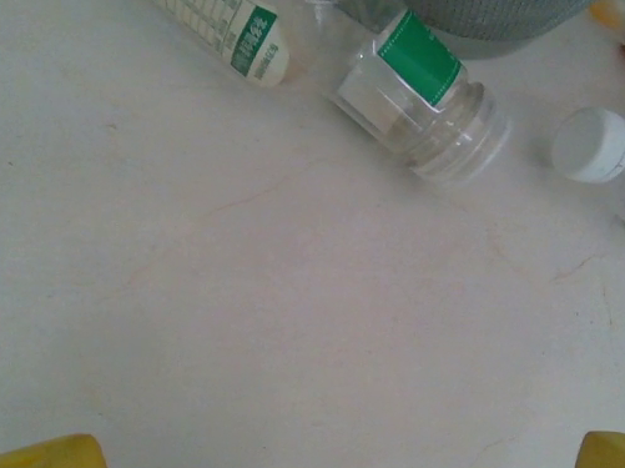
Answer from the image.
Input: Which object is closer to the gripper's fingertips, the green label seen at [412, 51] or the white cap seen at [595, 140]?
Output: green label
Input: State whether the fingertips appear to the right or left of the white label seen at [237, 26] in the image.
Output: right
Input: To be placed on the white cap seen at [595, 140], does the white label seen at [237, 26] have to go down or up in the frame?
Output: down
